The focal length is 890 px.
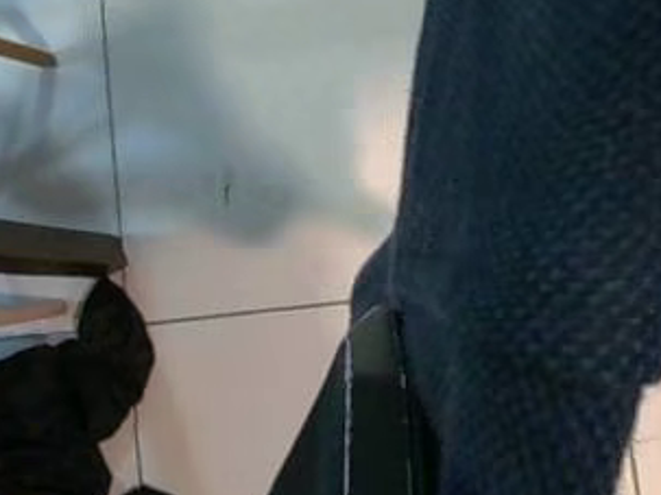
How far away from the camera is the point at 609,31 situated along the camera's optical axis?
0.059 m

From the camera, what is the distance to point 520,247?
2.50 inches

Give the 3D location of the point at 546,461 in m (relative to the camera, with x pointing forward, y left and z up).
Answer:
(0.061, -0.015, -0.015)

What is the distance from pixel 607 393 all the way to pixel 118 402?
905mm

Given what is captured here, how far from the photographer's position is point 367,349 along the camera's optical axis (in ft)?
0.278

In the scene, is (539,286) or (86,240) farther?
(86,240)

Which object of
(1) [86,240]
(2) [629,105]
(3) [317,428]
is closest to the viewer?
(2) [629,105]

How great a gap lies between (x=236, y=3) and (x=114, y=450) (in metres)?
0.504

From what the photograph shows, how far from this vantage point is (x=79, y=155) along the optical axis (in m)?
0.980

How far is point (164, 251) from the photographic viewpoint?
94.8 cm

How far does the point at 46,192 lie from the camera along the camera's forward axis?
0.987m

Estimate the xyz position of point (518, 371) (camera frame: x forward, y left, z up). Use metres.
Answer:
(0.062, -0.013, -0.009)

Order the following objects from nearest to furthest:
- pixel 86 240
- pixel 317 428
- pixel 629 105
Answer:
1. pixel 629 105
2. pixel 317 428
3. pixel 86 240

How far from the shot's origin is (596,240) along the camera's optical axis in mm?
59

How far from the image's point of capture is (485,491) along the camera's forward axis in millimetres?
64

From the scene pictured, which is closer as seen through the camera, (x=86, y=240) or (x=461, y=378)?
(x=461, y=378)

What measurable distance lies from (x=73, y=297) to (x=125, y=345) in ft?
0.271

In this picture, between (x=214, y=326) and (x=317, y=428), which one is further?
(x=214, y=326)

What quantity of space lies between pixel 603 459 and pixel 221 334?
0.884 m

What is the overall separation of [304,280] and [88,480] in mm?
305

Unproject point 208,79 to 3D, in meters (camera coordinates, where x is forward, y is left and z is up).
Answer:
(0.948, 0.135, 0.185)

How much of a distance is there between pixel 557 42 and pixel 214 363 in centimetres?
89.1

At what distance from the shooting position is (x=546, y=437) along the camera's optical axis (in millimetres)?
61
